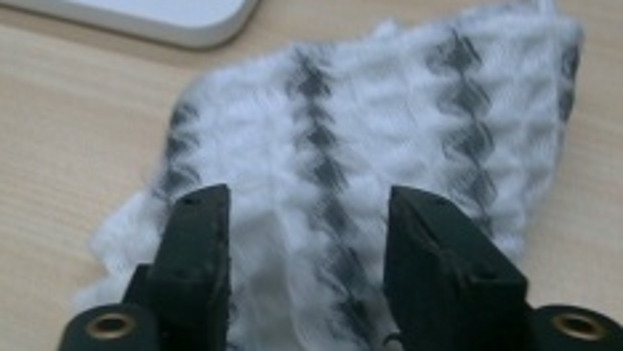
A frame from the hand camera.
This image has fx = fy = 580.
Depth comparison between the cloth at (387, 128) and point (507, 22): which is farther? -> Point (507, 22).
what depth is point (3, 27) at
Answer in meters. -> 0.200 m.
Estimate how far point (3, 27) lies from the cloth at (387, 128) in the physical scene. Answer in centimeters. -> 16.0 cm.
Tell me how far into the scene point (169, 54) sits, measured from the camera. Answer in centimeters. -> 19.4 cm.
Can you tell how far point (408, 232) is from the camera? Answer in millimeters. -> 84 mm.
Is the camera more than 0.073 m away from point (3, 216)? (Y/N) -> Y.
